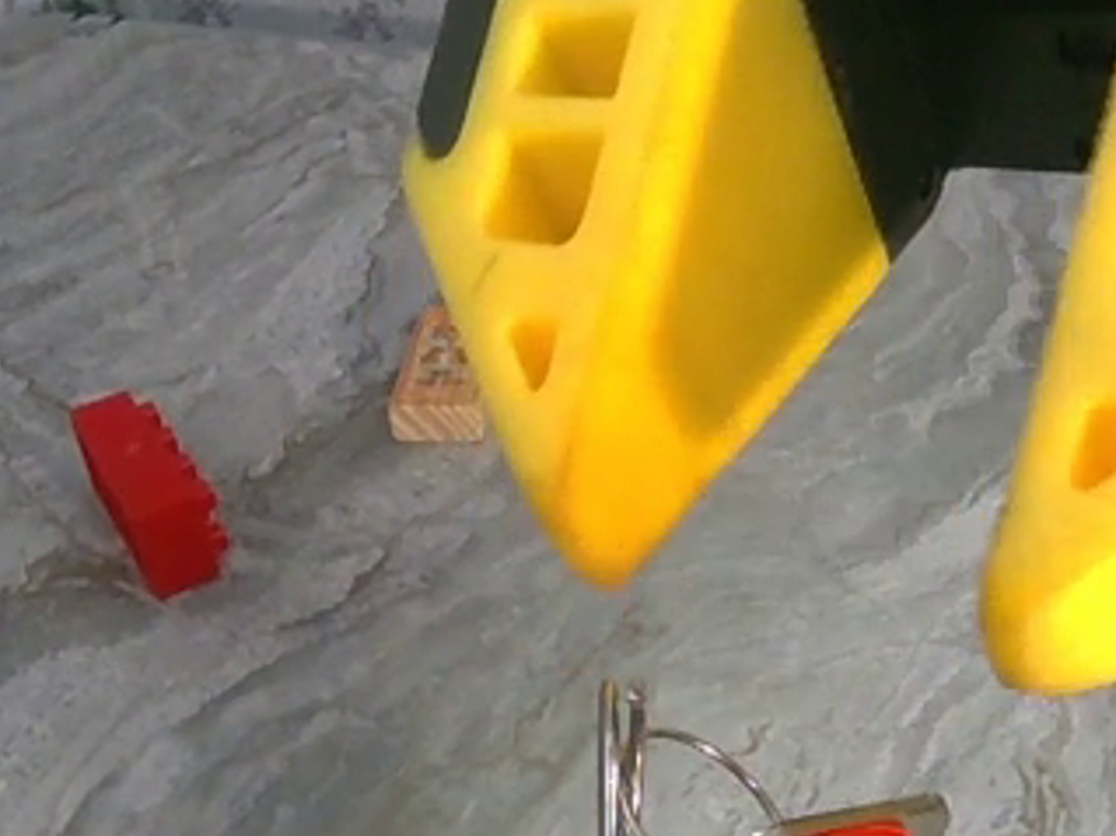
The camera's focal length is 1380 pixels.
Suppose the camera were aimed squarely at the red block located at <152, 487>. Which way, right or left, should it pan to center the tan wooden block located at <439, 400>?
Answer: right
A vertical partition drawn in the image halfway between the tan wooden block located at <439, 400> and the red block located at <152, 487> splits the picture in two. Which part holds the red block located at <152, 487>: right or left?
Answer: left
